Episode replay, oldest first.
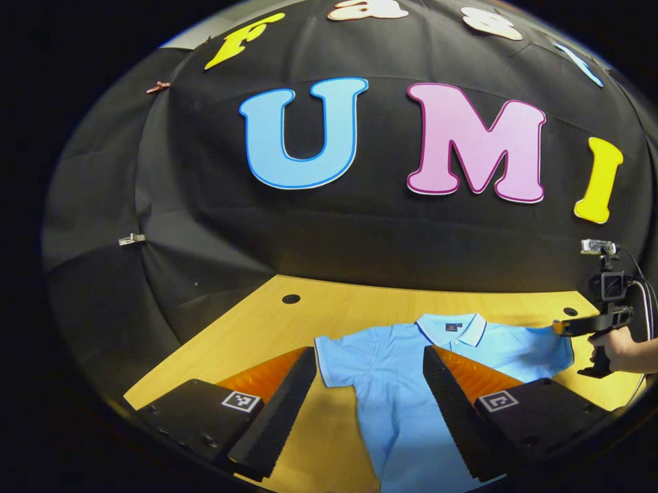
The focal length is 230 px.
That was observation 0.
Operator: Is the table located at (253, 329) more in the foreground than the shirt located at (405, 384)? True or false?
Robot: false
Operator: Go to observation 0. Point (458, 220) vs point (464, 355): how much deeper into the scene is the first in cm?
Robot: around 11.1 cm
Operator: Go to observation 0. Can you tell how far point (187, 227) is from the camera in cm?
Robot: around 61.6 cm
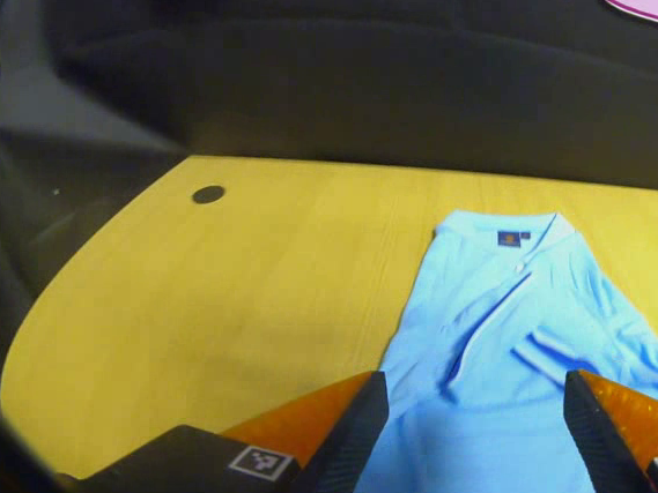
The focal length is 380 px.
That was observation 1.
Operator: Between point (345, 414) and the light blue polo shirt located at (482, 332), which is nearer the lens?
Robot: point (345, 414)
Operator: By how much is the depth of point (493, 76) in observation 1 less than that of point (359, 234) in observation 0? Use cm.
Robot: 15.8 cm
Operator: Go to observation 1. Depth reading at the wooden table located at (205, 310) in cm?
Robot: around 33.4 cm
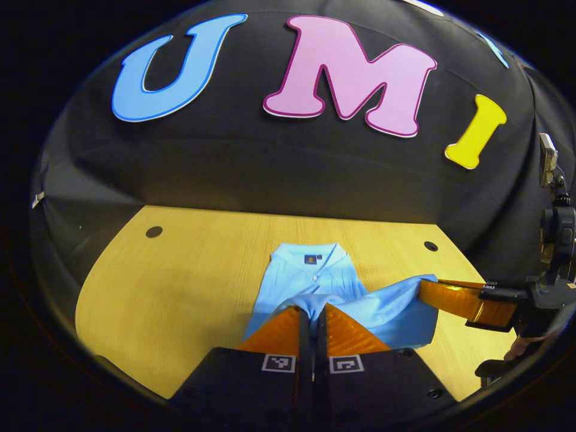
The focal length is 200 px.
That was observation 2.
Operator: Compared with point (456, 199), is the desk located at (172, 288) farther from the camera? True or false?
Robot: false
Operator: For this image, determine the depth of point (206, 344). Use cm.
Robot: around 21.4 cm
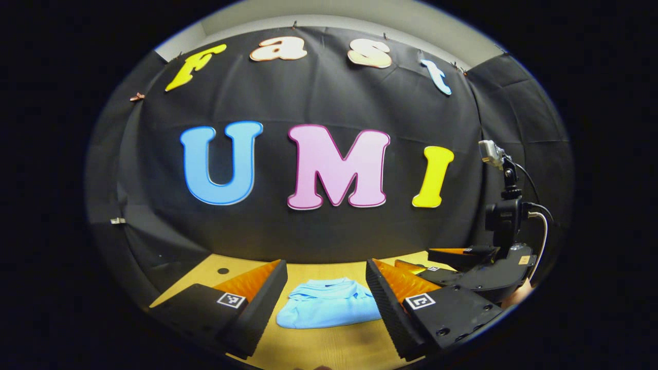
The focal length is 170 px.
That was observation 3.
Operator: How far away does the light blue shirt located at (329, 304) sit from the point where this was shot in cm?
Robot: around 38.9 cm
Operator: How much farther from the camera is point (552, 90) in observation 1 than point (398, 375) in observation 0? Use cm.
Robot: 5.5 cm
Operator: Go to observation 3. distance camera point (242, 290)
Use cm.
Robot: around 7.0 cm
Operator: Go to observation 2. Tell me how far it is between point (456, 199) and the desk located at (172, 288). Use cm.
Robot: around 83.1 cm
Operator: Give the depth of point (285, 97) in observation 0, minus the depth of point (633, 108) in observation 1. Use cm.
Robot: 7.8 cm
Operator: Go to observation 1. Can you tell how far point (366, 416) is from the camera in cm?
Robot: around 12.0 cm
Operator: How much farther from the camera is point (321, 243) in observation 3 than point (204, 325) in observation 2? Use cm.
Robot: 33.5 cm
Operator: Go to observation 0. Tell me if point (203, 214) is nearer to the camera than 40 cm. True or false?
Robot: false
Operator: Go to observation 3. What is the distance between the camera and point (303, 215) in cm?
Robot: around 53.4 cm
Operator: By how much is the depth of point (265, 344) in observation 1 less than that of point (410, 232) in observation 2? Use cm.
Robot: 22.2 cm
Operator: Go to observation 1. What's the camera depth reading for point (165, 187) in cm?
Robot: around 58.0 cm
